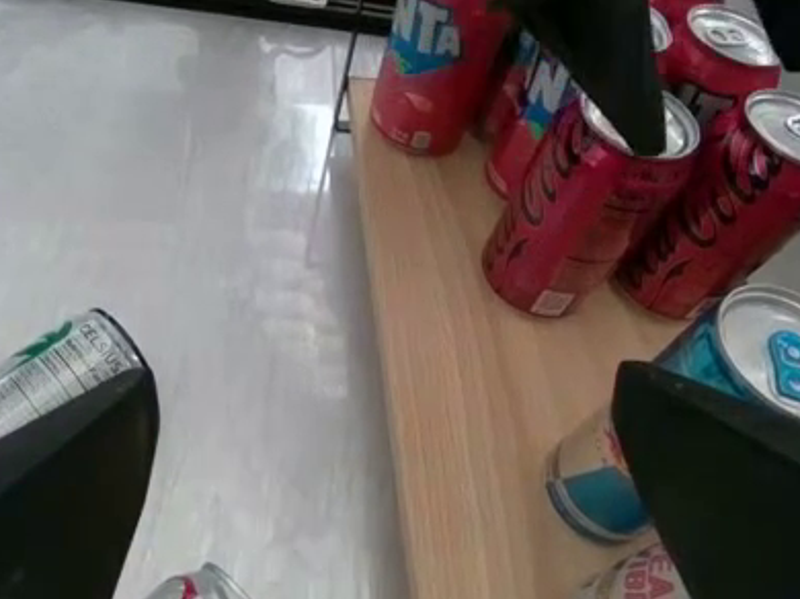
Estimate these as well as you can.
1. Keeping the gripper fixed, which way in the image must the slim cylindrical can at x=448, y=29 be moved to line up with it: left or right?
left
2. With respect to the slim cylindrical can at x=448, y=29, what is the relative position of the red can at x=780, y=152 along the camera's left/right, up/down and forward/back axes? Give it in metres. Count left and down and forward as positive.
(-0.136, +0.082, -0.068)
